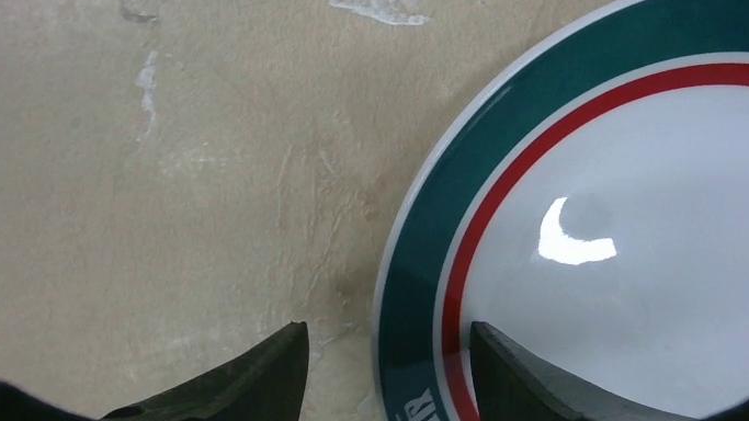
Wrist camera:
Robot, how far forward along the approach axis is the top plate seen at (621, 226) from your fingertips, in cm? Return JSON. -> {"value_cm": 2.5}
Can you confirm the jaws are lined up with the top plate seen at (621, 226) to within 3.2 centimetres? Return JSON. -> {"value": false}
